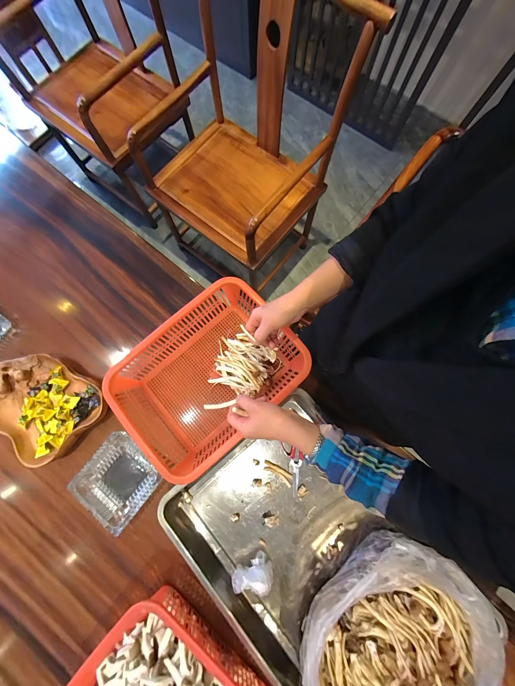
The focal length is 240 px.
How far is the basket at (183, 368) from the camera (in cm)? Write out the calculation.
Endpoints: (149, 460), (292, 331)
True span: about 43.1 cm
Span in pixels = sqrt((292 - 149)^2 + (460 - 331)^2) = 193 px
Depth = focal length * true span / span in pixels = 240 * 43.1 / 193 = 53.6 cm
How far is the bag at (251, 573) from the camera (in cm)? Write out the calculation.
Endpoints: (260, 549), (260, 597)
True span: about 9.5 cm
Span in pixels = 597 - 549 = 48 px
Depth = focal length * true span / span in pixels = 240 * 9.5 / 48 = 47.5 cm
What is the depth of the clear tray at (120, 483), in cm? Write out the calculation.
Endpoints: (142, 453), (90, 513)
True span: about 17.2 cm
Span in pixels = sqrt((142 - 90)^2 + (513 - 453)^2) = 79 px
Depth = focal length * true span / span in pixels = 240 * 17.2 / 79 = 52.3 cm
